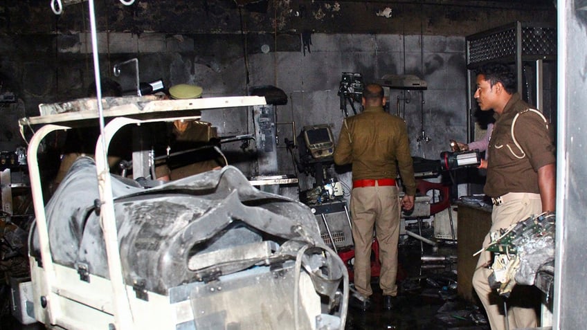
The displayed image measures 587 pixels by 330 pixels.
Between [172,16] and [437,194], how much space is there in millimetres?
4169

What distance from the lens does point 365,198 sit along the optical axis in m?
4.98

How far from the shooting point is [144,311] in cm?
219

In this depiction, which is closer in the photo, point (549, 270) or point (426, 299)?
point (549, 270)

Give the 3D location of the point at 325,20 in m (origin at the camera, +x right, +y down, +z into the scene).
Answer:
(0.42, -1.88, 7.27)

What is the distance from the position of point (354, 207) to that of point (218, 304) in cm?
303

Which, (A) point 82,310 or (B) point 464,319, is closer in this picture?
(A) point 82,310

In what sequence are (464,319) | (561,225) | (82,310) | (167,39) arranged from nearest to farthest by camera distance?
(561,225)
(82,310)
(464,319)
(167,39)

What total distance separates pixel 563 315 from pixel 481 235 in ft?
7.79

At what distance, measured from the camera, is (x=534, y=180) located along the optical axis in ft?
11.1

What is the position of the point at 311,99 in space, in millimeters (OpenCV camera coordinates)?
(239, -856, 7273)

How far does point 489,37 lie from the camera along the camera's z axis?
6.83 metres

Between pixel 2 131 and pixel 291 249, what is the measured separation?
5.18 m

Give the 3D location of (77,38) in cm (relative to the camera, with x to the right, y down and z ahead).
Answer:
(-251, -147, 648)

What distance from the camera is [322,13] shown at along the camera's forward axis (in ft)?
23.8

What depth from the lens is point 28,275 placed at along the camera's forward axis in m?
5.12

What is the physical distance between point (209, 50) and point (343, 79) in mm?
1756

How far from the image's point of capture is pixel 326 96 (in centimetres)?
733

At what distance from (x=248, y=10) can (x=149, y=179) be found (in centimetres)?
411

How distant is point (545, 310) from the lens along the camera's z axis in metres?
2.60

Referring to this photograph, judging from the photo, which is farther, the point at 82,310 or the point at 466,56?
the point at 466,56

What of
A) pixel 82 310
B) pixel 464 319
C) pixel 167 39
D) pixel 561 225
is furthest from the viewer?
pixel 167 39

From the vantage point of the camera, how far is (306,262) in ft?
7.98
